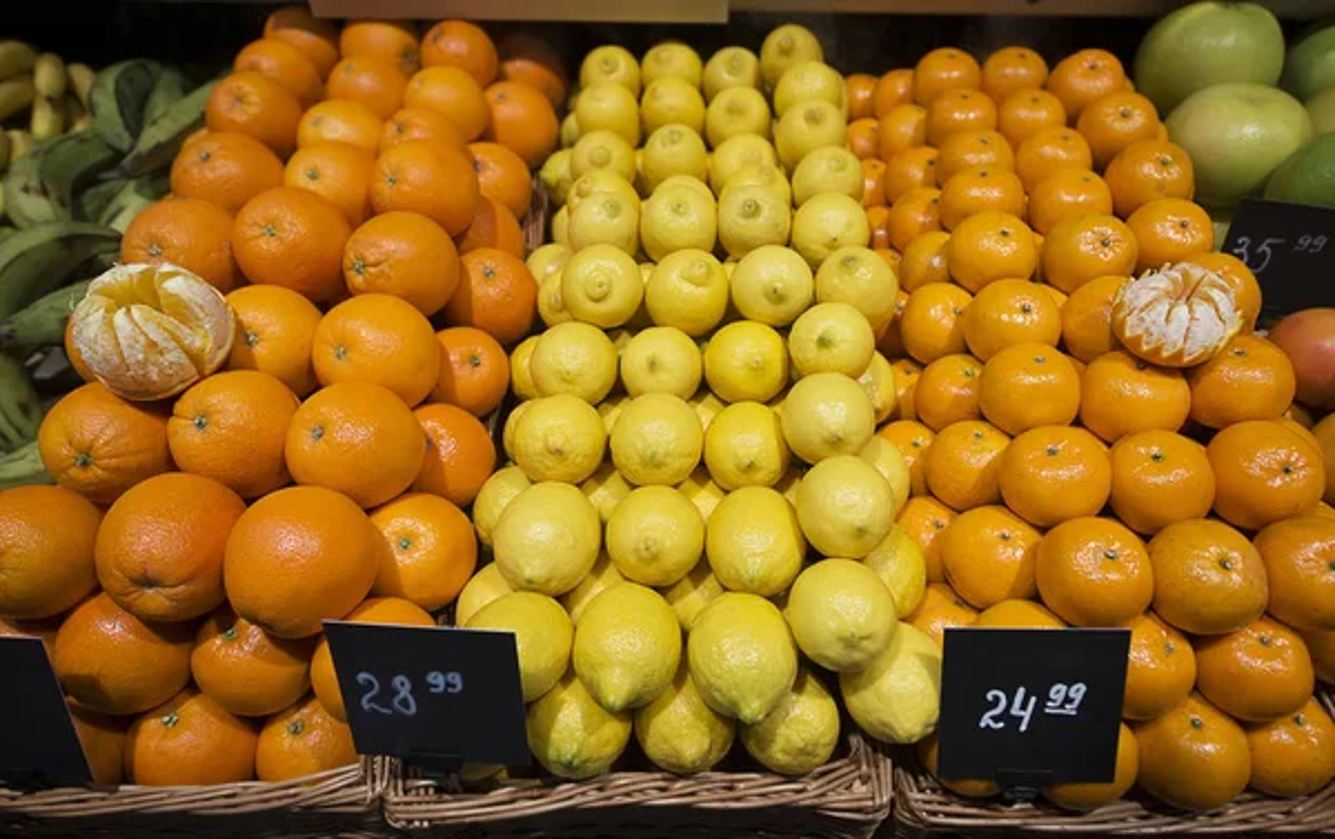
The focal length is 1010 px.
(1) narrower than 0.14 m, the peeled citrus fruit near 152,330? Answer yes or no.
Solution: yes
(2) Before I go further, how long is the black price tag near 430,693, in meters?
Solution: Probably 0.096 m.
